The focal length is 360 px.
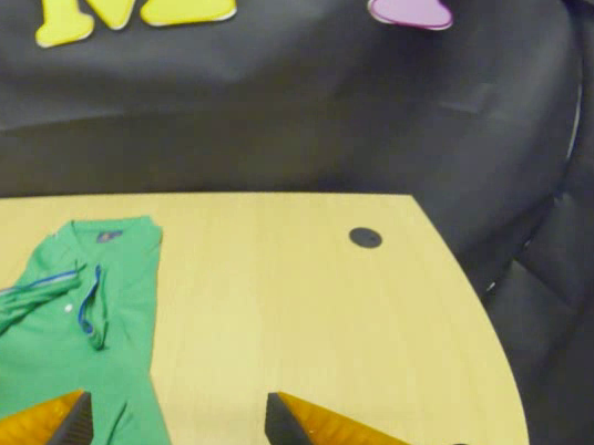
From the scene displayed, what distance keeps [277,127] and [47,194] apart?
1.626 ft

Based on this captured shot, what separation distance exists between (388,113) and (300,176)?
21.3 cm

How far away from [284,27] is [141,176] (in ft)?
1.33

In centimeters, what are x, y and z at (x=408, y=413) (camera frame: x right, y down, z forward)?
(12.6, 20.0, 29.0)

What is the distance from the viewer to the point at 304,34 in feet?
1.65

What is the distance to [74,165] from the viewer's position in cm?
57.8

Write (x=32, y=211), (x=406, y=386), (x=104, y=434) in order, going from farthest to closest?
(x=32, y=211) > (x=406, y=386) > (x=104, y=434)

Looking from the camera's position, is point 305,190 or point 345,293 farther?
point 305,190

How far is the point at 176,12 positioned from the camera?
460mm

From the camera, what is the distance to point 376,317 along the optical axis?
1.324ft

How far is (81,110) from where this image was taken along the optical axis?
0.52 m

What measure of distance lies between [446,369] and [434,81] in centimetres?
51.3

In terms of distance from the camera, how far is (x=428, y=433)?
10.61 inches

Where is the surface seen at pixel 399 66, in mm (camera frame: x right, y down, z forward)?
(199, -297, 546)

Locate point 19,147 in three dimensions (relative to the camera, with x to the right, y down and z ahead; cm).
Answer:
(-52.8, -18.5, 52.7)

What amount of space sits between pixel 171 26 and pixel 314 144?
334mm

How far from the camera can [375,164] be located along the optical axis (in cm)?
65.8

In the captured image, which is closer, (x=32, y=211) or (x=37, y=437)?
(x=37, y=437)

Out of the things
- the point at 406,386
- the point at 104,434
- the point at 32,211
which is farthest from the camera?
the point at 32,211

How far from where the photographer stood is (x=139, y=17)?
0.45 meters

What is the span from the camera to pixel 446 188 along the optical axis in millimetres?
693

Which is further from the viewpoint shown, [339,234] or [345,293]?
[339,234]

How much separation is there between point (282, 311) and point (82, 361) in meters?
0.23
